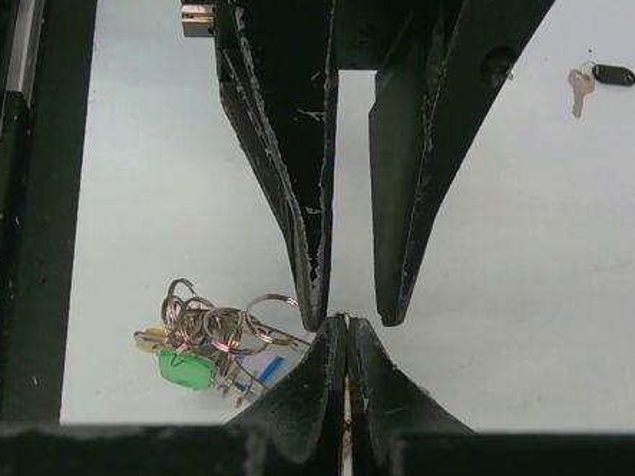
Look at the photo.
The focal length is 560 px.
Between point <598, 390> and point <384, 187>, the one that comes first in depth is point <384, 187>.
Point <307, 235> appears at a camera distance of 13.9 centimeters.
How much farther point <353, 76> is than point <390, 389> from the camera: 36.1 centimeters.
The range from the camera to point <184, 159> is 39.6 centimeters.
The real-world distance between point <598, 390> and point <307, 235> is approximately 33.7 centimeters.
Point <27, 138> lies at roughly 39.1 centimeters from the camera.
